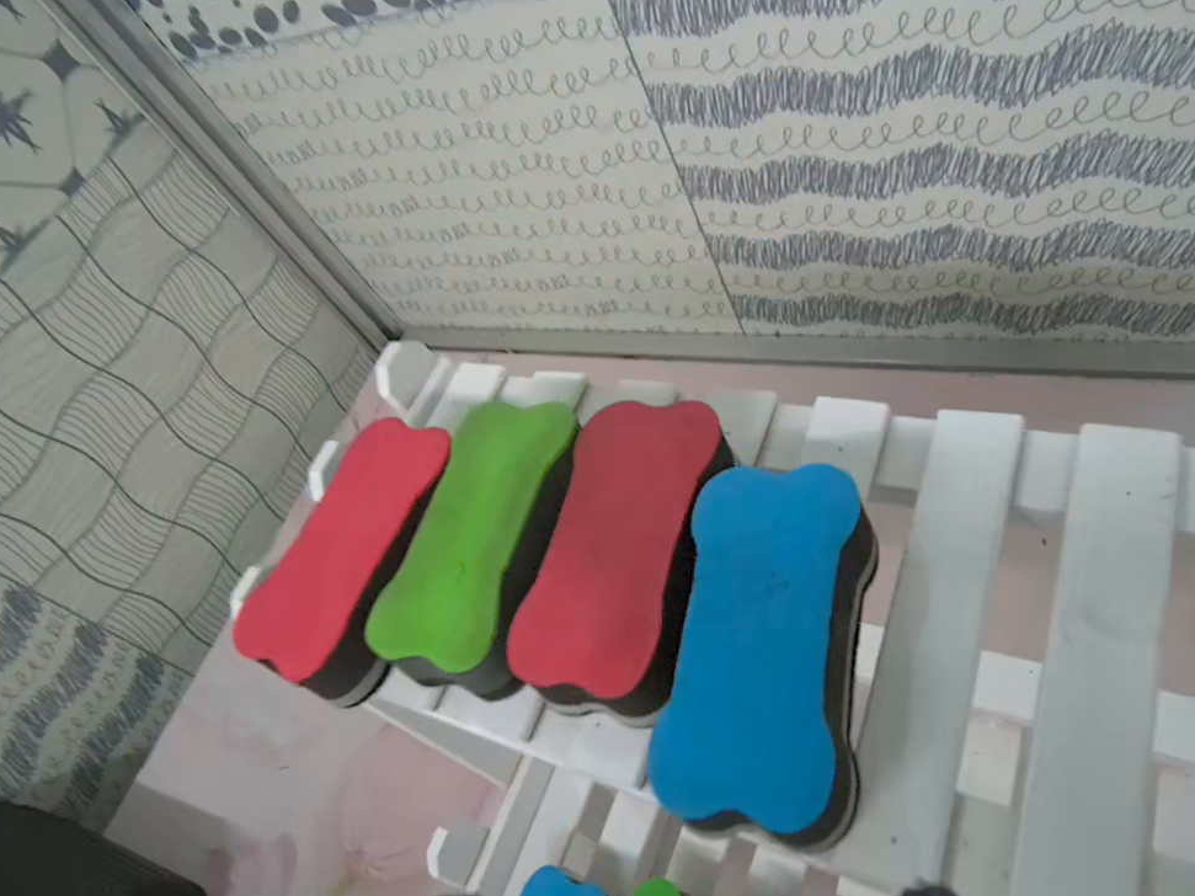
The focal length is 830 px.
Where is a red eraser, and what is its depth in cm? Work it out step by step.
Position in the image: (617, 550)
Opposite edges: (577, 705), (659, 406)
Apparent span = sqrt((659 - 577)**2 + (705 - 406)**2) = 310 px
Physical span ~ 7.1 cm
Depth = focal length * physical span / apparent span = 830 * 7.1 / 310 = 19.0 cm
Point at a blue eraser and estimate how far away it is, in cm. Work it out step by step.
Position in the image: (758, 651)
Opposite edges: (744, 824), (809, 466)
Apparent span = sqrt((809 - 744)**2 + (824 - 466)**2) = 364 px
Physical span ~ 7.1 cm
Depth = focal length * physical span / apparent span = 830 * 7.1 / 364 = 16.2 cm
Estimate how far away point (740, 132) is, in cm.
50.0
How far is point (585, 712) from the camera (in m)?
0.189
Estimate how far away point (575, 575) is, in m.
0.188
